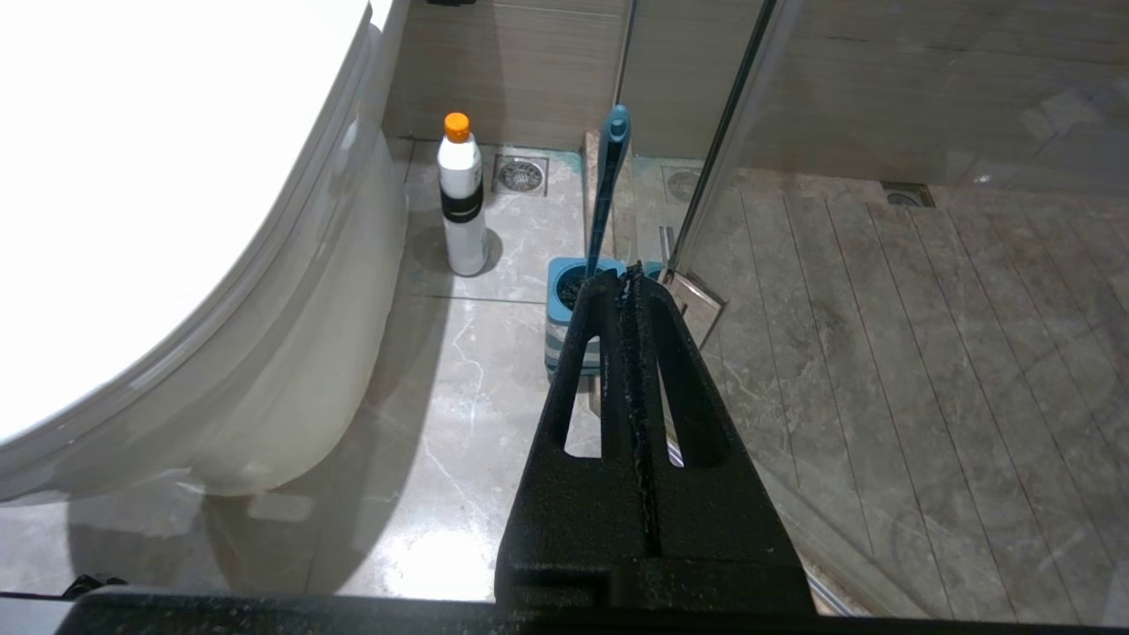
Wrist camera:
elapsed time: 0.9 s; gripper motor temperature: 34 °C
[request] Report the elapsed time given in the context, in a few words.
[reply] 0.9 s elapsed
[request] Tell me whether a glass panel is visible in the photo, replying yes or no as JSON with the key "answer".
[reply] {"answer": "yes"}
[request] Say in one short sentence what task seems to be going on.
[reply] A gripper seems to be handling or reaching for the toilet brush in a bathroom.
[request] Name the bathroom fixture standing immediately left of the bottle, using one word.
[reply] Toilet
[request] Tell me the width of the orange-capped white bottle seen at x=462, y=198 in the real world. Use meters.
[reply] That'd be about 0.059 m.
